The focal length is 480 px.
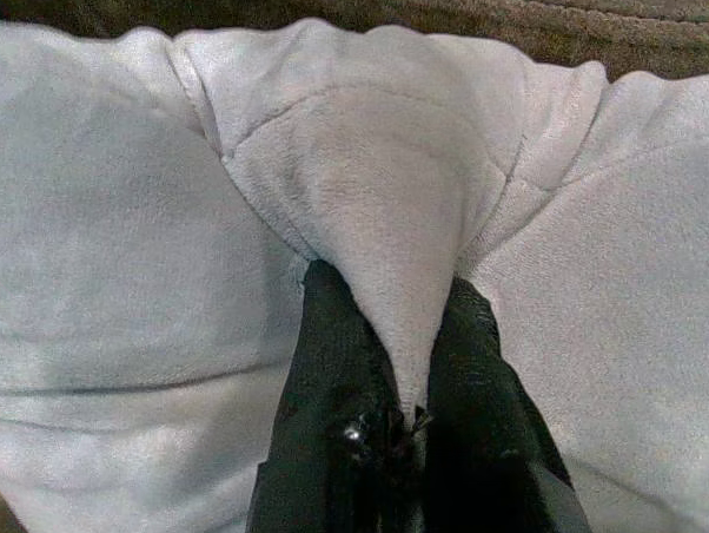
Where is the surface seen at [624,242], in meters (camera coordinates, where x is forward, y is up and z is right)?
(0.096, 0.005, 0.054)

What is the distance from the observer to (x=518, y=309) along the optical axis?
0.097 metres

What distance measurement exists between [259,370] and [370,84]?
6.0 cm

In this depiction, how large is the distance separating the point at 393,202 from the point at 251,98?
0.116ft

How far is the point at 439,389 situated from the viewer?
63mm

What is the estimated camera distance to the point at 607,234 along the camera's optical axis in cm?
9.7

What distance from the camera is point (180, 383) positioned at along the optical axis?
0.316ft

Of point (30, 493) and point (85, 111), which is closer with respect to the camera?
point (85, 111)

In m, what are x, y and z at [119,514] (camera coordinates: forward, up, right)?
(0.097, -0.050, -0.047)

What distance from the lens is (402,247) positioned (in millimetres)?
68

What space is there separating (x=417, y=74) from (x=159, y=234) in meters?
0.055

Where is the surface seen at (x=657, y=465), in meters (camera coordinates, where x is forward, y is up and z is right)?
(0.092, -0.038, 0.058)

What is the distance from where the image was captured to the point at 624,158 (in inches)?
3.91

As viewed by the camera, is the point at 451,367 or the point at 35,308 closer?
the point at 451,367

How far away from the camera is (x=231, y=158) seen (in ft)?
0.293

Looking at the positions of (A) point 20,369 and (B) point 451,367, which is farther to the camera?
(A) point 20,369

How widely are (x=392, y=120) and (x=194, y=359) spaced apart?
59 mm

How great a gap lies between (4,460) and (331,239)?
0.082 meters

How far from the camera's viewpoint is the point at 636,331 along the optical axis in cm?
9.4

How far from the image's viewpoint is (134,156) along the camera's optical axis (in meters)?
0.082

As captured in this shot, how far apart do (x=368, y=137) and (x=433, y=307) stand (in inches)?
1.16
